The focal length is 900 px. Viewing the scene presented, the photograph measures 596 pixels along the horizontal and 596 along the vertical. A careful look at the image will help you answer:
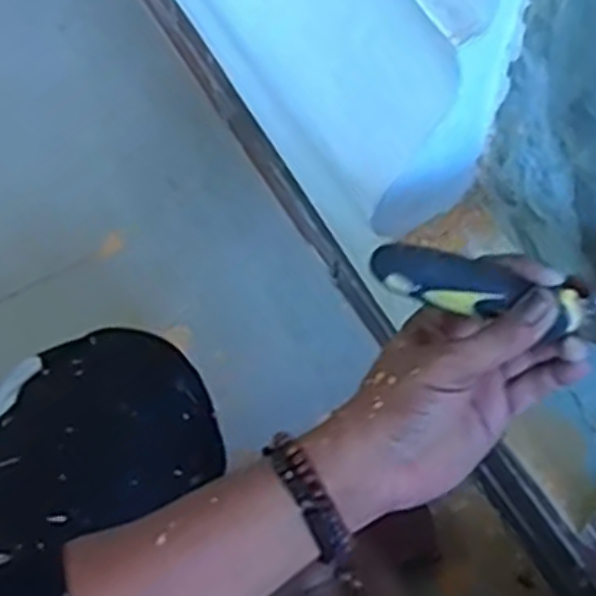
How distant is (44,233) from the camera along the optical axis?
3.290 feet

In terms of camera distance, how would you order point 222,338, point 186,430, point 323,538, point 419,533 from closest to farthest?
point 323,538 → point 186,430 → point 419,533 → point 222,338

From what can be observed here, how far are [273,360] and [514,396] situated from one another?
0.456 m

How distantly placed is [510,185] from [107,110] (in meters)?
0.653

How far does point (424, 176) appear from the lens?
557 millimetres

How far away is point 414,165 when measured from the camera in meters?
0.540

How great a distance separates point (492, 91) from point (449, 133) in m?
0.035

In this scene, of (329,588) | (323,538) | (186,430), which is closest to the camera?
(323,538)

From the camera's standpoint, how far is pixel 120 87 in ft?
3.585

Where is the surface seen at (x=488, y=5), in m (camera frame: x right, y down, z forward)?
(0.099, -0.153, 0.460)

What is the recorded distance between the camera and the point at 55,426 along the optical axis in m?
0.646

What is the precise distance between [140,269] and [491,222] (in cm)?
47.6

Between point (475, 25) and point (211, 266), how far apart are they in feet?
1.744

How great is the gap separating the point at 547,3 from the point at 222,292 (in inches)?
21.87

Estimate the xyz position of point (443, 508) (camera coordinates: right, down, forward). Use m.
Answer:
(0.136, 0.196, 0.832)

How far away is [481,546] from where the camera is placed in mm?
808

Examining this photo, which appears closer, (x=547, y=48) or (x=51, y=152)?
(x=547, y=48)

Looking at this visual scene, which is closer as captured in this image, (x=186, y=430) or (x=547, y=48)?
(x=547, y=48)

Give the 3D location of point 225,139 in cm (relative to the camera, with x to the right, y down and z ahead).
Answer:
(-8.1, -18.1, 103.5)

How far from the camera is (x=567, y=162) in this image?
48.4cm

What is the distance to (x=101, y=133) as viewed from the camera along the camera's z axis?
1.066 meters

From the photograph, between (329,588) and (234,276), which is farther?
(234,276)

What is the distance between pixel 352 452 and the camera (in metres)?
0.446
